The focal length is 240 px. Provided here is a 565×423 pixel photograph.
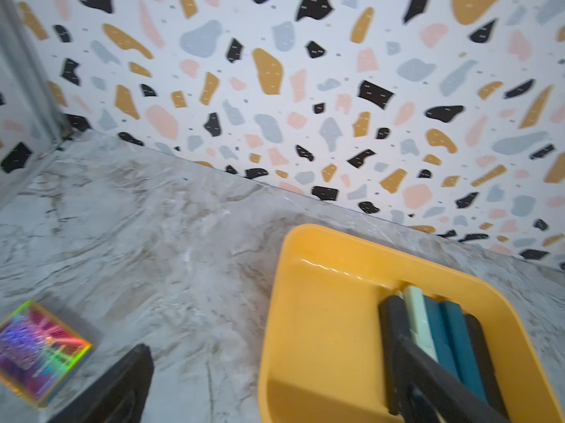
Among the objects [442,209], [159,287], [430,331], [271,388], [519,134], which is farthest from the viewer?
[442,209]

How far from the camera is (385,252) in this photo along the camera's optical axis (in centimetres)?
36.1

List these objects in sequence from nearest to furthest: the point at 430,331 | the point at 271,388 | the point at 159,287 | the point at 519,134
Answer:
the point at 271,388 < the point at 159,287 < the point at 430,331 < the point at 519,134

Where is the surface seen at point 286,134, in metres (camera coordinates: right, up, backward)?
(0.004, 0.124, -0.418)

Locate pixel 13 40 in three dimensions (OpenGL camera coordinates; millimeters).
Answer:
(-385, 231, -323)

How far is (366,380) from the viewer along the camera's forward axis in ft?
1.004

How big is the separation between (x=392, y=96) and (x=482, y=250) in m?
0.399

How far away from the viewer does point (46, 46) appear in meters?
0.343

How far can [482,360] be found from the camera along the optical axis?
342mm

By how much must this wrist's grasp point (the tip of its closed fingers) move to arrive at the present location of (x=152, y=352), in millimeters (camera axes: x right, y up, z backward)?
(-145, -100, -167)

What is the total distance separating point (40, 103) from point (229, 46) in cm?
34.7

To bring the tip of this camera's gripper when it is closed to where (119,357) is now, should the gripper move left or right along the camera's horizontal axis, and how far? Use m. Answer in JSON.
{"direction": "left", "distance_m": 0.178}

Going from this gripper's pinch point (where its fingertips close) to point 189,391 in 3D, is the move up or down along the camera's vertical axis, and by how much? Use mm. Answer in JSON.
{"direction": "down", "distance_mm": 134}

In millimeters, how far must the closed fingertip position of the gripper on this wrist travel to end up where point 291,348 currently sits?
242

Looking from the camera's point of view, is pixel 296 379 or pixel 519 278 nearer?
pixel 296 379

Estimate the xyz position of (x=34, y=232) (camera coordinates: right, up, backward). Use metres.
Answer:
(-0.340, -0.027, -0.301)

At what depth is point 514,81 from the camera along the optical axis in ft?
1.116

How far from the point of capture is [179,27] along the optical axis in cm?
31.9

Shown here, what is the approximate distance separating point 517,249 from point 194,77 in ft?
2.432

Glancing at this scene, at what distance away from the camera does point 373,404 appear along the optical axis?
292 mm

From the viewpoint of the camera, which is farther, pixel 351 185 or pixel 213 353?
pixel 351 185

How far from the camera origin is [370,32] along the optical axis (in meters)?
0.312

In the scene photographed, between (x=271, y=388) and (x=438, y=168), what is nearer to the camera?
(x=271, y=388)

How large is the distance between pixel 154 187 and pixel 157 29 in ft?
0.705

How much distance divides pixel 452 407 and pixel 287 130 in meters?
0.393

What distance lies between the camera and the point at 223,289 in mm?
328

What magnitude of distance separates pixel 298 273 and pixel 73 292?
0.299m
